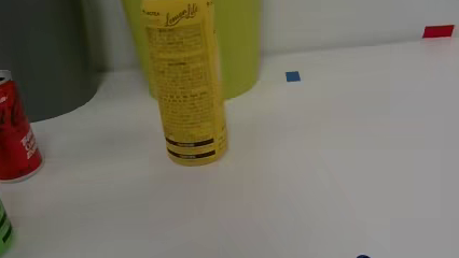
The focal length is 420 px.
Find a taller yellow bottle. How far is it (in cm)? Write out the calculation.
Pixel: (178, 16)
Edges: (148, 52), (217, 45)
Size in the image = √((217 - 148)² + (52 - 45)²) = 69 px
Real size ≈ 6.1 cm
Depth = focal length × real size / size in the image = 420 × 6.1 / 69 = 37.1 cm
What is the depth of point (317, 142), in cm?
42.9
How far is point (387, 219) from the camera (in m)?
0.32
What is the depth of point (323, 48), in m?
0.67
